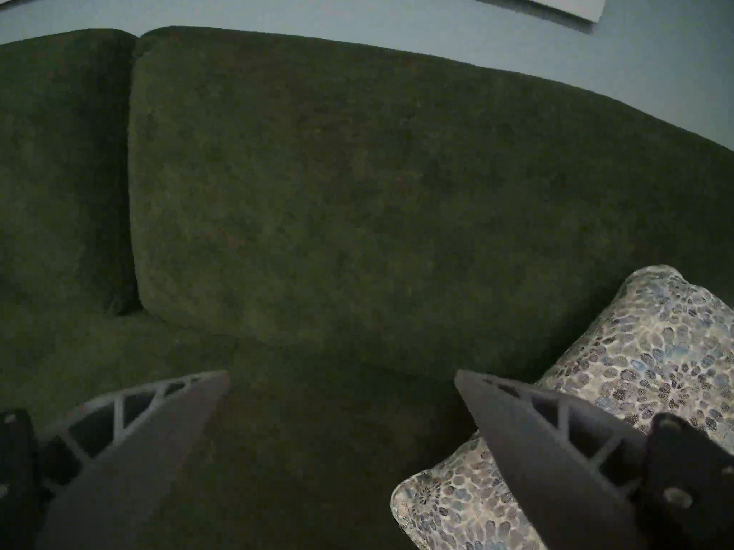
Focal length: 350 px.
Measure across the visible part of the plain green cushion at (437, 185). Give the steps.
True size: about 42.9 cm
Opposite edges: (402, 369), (461, 63)
Size in the image = sqrt((461 - 402)^2 + (369 - 63)^2) = 312 px
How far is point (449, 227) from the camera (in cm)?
42.5
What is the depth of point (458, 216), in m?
0.421
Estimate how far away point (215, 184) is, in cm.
44.9
